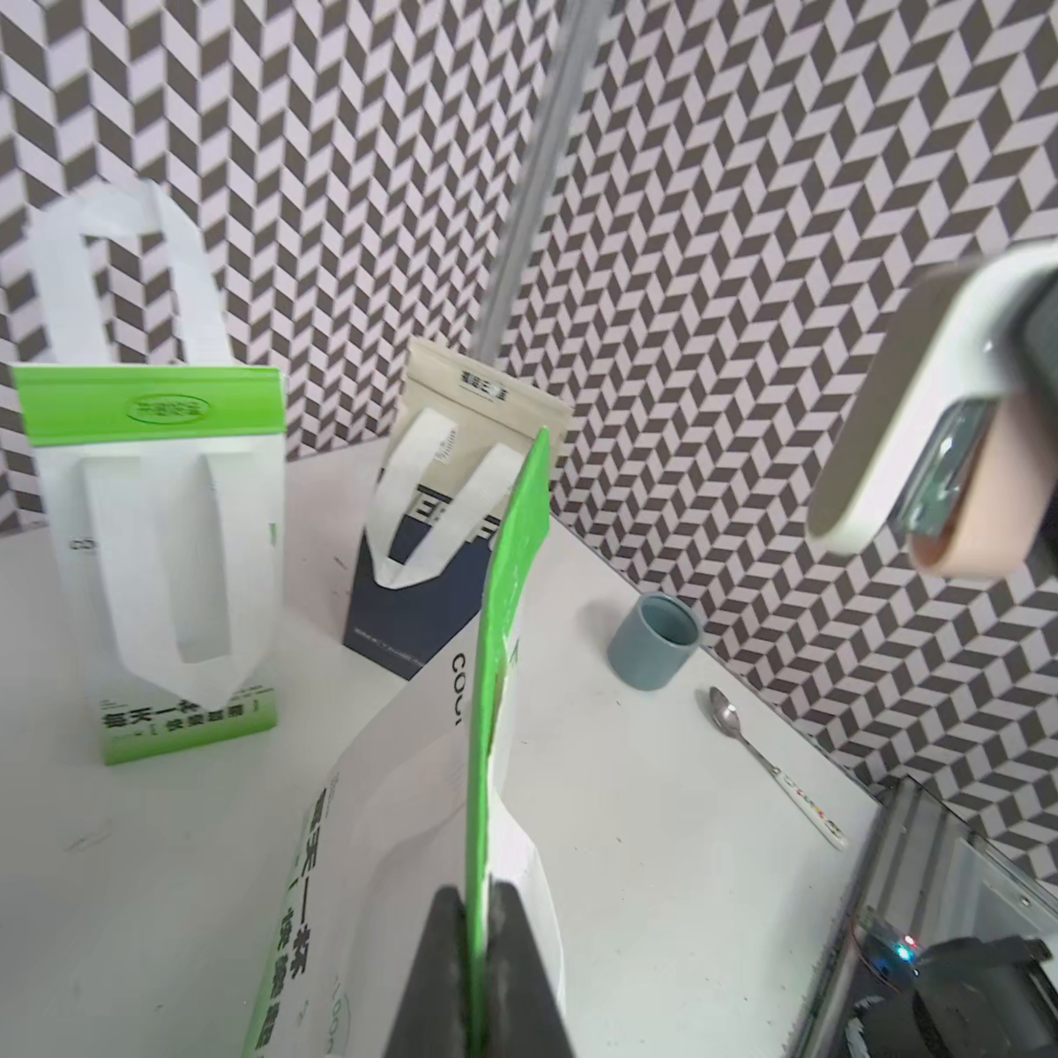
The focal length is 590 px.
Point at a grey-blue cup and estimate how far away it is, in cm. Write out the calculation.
Position in the image: (655, 641)
Edges: (626, 683), (682, 602)
Size in pixels = √((682 - 626)² + (683 - 602)²) = 98 px
True size ≈ 10.0 cm
Distance = focal length · true size / size in pixels = 590 · 10.0 / 98 = 60.2 cm
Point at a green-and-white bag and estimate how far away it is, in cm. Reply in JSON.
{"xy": [156, 443], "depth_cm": 30.4}
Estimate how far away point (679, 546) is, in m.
0.75
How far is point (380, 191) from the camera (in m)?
0.61
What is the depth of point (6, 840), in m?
0.37
